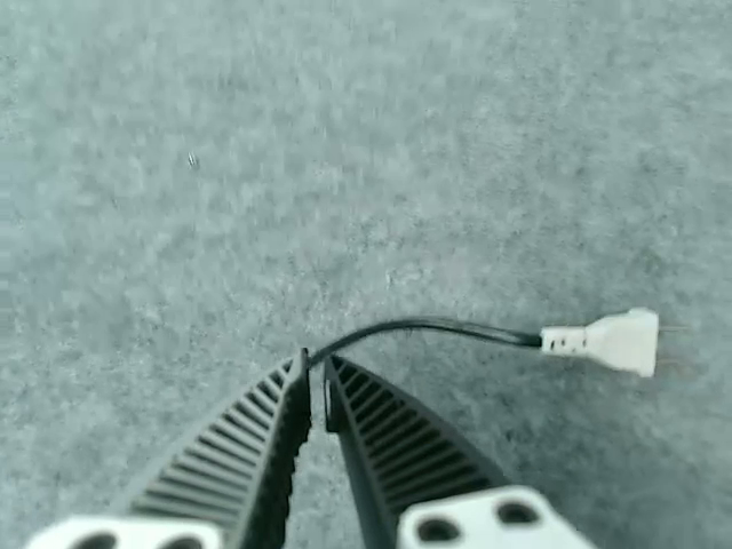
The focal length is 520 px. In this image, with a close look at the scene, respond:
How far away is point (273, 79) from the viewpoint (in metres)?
0.232

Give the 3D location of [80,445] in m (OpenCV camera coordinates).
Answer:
(-0.087, 0.056, 0.167)

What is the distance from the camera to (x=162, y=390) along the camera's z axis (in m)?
0.174

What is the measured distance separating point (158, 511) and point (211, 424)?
0.021m

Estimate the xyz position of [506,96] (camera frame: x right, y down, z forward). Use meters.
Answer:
(0.065, -0.074, 0.223)

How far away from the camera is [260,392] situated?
0.107 meters

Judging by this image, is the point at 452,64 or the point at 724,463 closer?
the point at 724,463

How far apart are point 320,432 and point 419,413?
2.88 inches

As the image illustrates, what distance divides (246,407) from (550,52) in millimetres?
209

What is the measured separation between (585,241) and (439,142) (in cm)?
6.9

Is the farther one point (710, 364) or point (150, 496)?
point (710, 364)

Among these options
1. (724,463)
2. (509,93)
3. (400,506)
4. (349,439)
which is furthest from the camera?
(509,93)

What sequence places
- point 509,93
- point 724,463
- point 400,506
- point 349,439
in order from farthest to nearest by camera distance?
point 509,93 > point 724,463 > point 349,439 > point 400,506

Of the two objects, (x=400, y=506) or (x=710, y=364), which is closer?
(x=400, y=506)

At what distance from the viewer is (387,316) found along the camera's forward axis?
183mm

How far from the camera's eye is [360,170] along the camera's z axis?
8.23 inches

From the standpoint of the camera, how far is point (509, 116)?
0.219 m

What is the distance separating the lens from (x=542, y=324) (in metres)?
0.182

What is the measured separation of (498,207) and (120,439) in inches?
6.12

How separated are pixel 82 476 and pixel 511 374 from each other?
0.141 m

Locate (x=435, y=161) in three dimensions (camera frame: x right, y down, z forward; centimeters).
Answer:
(3.3, -4.4, 21.0)

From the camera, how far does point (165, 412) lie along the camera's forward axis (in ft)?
0.560

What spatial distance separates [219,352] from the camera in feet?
0.585
